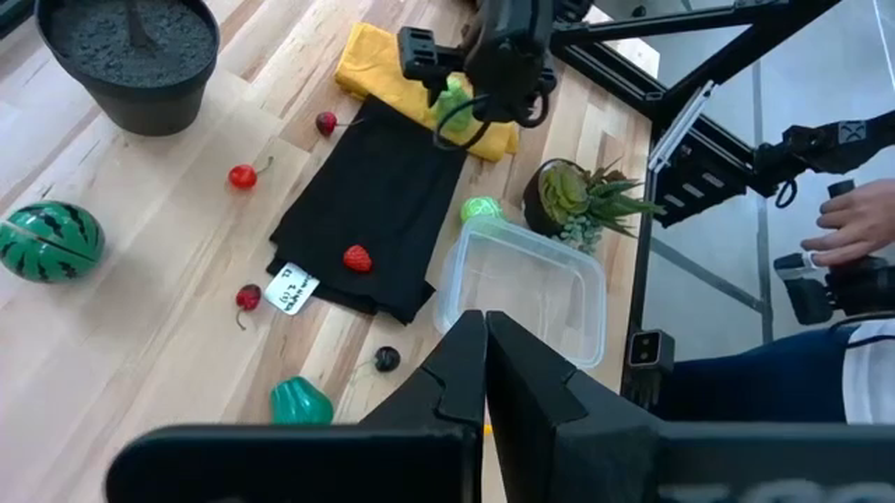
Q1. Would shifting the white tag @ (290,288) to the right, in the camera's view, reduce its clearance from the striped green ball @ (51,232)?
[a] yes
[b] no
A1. b

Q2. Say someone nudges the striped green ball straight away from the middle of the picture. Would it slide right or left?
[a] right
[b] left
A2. b

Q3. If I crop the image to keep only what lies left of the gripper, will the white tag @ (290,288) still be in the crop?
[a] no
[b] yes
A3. b

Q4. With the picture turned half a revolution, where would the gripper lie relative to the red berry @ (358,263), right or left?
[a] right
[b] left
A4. b

